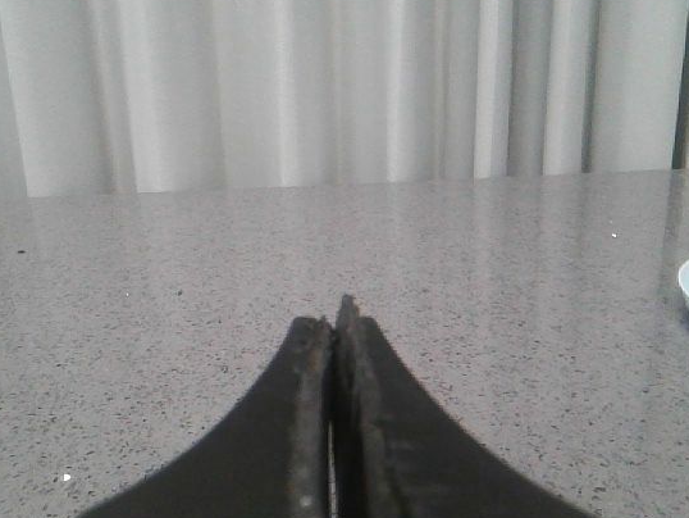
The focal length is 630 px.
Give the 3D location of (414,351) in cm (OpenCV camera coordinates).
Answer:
(3.9, 5.2, 36.1)

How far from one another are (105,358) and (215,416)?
9.7 centimetres

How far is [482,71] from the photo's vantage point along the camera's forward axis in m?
0.730

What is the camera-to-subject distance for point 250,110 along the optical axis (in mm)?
736

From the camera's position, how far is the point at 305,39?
70.4 centimetres

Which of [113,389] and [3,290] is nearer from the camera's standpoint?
[113,389]

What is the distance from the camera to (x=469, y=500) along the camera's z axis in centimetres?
6.5

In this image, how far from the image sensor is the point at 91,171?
29.70 inches

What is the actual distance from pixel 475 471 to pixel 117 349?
0.340m

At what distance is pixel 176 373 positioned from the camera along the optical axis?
13.68 inches

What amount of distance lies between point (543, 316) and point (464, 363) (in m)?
0.083

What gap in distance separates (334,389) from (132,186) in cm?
70.0

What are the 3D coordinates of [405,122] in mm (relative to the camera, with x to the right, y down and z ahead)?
(72, -161, 736)

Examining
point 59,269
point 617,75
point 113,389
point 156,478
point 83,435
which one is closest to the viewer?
point 156,478

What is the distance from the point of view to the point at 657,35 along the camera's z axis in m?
0.727

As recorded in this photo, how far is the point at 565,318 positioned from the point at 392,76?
0.415m

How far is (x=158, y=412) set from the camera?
31.3 cm

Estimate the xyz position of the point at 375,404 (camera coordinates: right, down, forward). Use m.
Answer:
(0.004, 0.020, 0.087)

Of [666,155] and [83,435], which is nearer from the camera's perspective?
[83,435]

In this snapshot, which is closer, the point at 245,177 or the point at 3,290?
the point at 3,290

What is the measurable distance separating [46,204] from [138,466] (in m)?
0.529

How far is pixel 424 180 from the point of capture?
77.0 cm

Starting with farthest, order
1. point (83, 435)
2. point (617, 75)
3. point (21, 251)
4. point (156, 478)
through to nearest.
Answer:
point (617, 75), point (21, 251), point (83, 435), point (156, 478)
